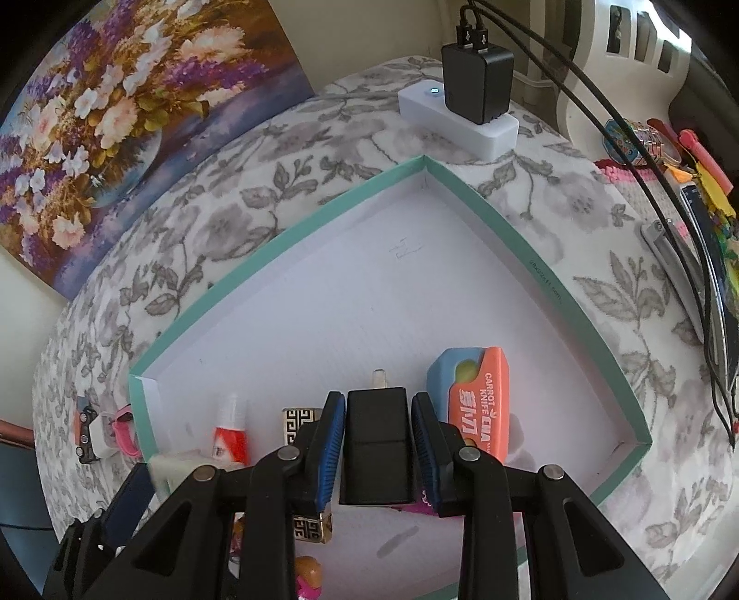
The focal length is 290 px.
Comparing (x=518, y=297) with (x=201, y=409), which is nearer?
(x=518, y=297)

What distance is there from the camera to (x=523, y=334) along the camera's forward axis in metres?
0.145

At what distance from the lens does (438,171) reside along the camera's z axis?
0.164 meters

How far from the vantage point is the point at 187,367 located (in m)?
0.186

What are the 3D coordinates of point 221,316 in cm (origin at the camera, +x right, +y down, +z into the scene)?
(-11.3, -0.6, 18.7)

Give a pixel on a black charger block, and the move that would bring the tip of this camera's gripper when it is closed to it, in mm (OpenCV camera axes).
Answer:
[377, 443], offset (0, 10, -24)

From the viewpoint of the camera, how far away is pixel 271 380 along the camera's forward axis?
168mm

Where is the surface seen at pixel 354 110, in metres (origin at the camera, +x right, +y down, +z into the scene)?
(-0.021, -0.235, 0.244)

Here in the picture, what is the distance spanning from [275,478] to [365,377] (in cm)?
9.5

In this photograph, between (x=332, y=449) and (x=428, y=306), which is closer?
(x=332, y=449)

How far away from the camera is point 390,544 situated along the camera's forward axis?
0.410 feet

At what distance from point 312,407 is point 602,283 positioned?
203 mm

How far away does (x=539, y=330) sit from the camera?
5.65 inches

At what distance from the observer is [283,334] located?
0.575ft

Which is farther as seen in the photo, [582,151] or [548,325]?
[582,151]

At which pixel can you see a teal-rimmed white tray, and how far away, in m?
(477, 254), 0.165 m

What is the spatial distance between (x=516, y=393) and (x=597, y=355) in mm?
51

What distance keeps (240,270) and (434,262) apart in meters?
0.124

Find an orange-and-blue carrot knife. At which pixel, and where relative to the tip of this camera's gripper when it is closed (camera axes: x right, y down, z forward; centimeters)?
(476, 406), offset (4.6, 0.1, -0.8)

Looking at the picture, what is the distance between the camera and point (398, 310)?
0.539 ft
